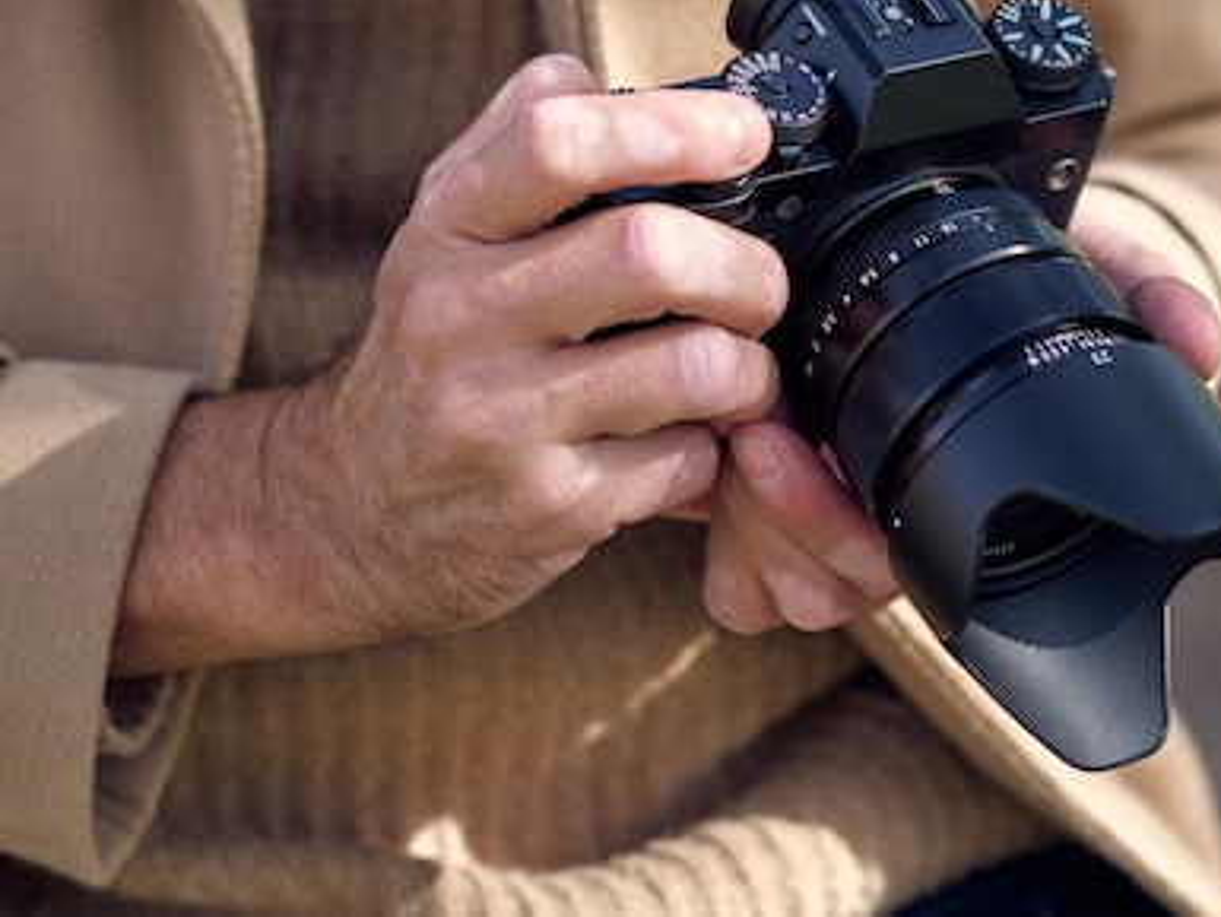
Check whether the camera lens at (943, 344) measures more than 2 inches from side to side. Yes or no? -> Yes
